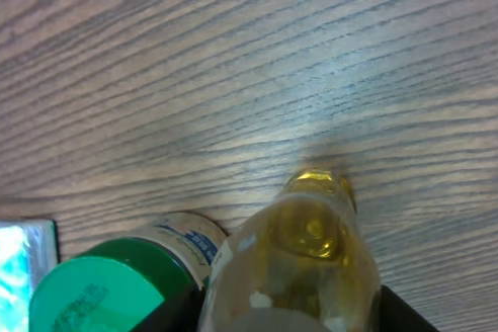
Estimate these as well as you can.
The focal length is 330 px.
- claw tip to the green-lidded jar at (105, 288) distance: 8.3 centimetres.
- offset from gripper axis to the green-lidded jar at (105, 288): Left: 7.5 centimetres, down: 2.2 centimetres.
